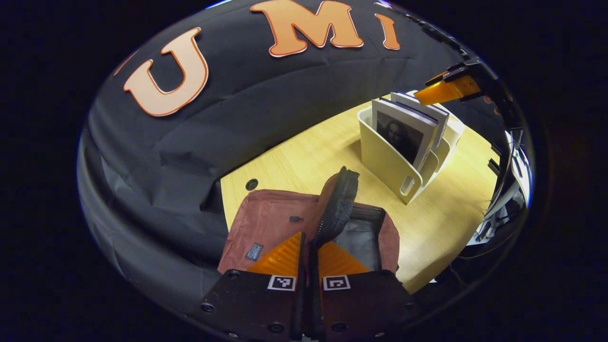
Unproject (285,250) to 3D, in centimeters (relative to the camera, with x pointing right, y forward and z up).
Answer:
(-1.4, 10.5, -6.7)

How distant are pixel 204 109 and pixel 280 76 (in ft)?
0.874

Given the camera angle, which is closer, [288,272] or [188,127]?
[288,272]

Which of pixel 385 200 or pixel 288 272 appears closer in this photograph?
pixel 288 272

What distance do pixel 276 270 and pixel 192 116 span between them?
51.5cm

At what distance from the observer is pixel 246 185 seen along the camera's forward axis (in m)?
0.566

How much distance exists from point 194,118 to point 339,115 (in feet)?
2.075

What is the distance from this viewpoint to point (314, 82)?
1.489ft

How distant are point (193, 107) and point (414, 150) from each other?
0.610 metres

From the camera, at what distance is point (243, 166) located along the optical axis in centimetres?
64.0

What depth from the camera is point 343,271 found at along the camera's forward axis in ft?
0.248

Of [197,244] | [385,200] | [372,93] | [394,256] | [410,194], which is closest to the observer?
[394,256]

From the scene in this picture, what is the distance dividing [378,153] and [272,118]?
1.263ft

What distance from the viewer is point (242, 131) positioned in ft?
1.631

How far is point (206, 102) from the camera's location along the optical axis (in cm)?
34.2

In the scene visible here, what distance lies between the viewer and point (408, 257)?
0.263 m

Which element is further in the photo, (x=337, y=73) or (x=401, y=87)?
(x=401, y=87)

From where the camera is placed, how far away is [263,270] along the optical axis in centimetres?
7.7

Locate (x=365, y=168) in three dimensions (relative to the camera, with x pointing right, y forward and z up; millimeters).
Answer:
(210, 472, 22)

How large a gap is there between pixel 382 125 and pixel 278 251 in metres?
0.375

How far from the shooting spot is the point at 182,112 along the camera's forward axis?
1.062 feet

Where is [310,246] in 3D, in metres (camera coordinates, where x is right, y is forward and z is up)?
(0.007, 0.114, -0.068)

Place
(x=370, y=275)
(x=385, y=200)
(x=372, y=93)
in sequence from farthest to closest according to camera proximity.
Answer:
1. (x=372, y=93)
2. (x=385, y=200)
3. (x=370, y=275)
